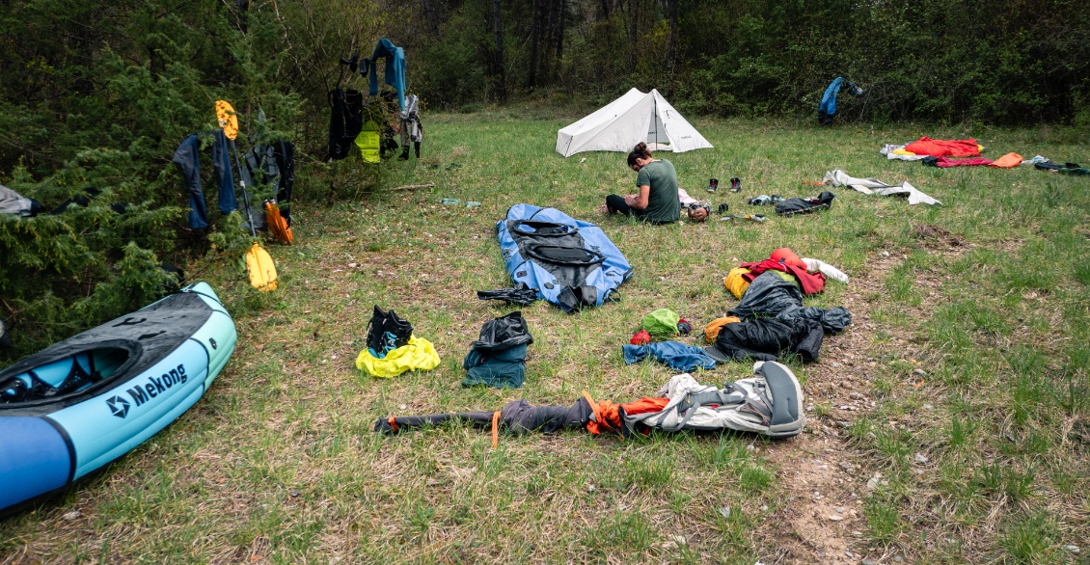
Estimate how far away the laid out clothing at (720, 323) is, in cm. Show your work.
Edges: (706, 341), (736, 316)
Physical span ≈ 30.1 cm
Span in the image = sqrt((736 - 706)^2 + (341 - 316)^2) = 39 px
Focal length ≈ 590 px
Depth = focal length * physical span / span in the image = 590 * 30.1 / 39 = 455.4 cm
